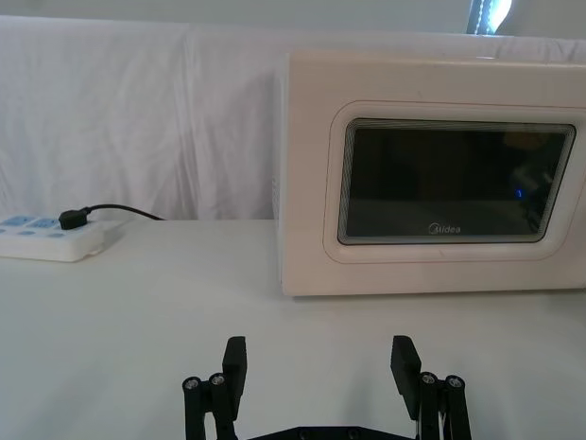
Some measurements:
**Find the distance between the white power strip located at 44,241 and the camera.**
0.471m

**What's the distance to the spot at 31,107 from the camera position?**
0.592m

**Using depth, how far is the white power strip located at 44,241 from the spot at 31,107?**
0.259m

